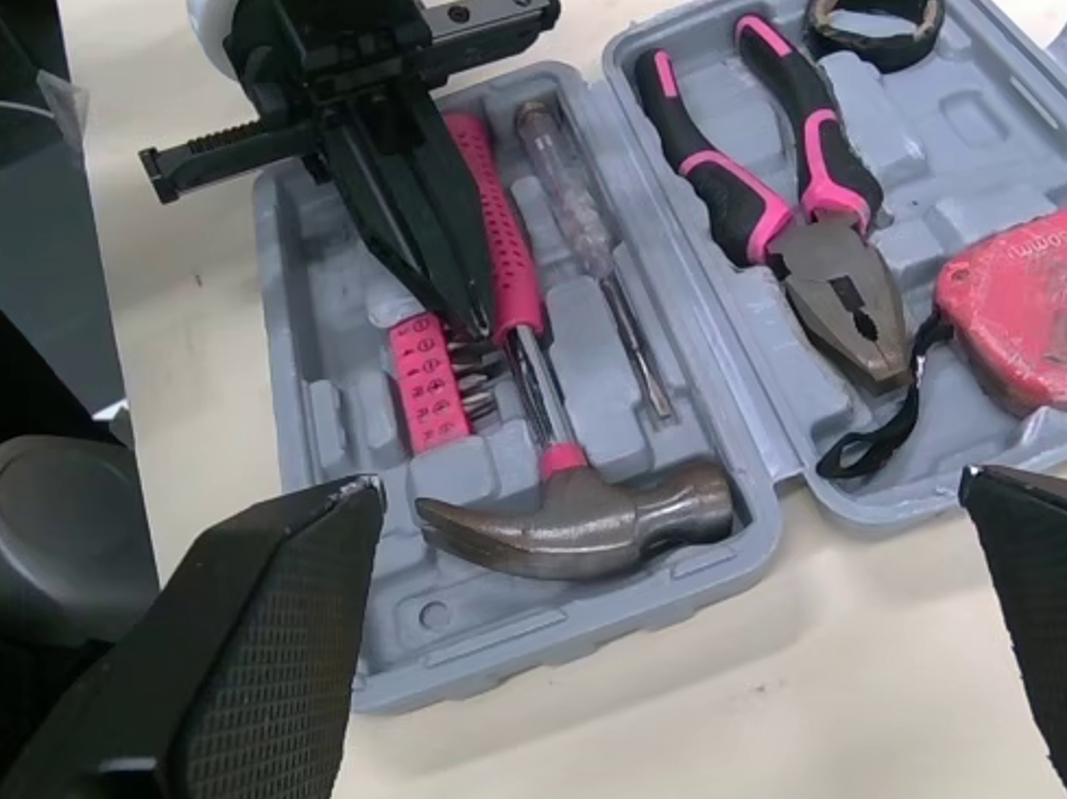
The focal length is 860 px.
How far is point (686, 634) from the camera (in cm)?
20.1
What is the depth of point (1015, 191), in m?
0.233
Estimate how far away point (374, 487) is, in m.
0.100
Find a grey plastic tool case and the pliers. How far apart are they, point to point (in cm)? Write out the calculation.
Grey plastic tool case: pixel (996, 132), depth ~ 25.0 cm
Pliers: pixel (836, 278), depth ~ 22.8 cm
Offset in the image plane ~ 7.0 cm
Depth offset = 25.0 - 22.8 = 2.2 cm
Distance = sqrt(offset in the image plane**2 + depth offset**2) = sqrt(7.0**2 + 2.2**2) = 7.3 cm
